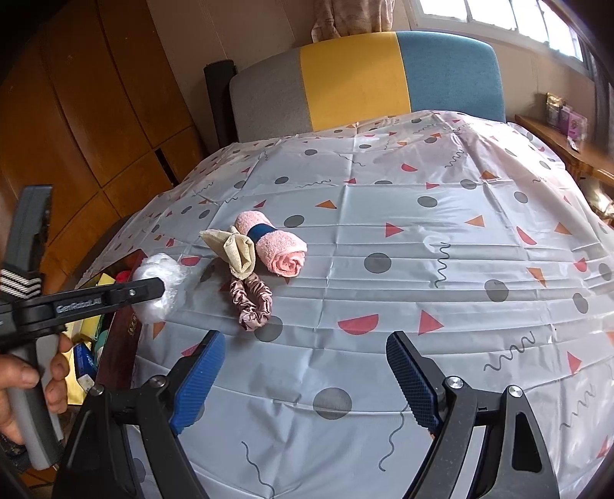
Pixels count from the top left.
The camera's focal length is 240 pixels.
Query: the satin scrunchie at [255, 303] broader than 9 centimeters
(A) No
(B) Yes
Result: A
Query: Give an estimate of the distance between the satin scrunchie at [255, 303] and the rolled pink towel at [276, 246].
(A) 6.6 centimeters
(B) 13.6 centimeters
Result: A
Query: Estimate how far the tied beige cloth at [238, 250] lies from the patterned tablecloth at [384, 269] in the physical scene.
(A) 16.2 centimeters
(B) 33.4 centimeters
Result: A
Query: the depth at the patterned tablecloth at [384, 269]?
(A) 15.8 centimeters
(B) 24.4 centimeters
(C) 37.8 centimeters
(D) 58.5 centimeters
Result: B
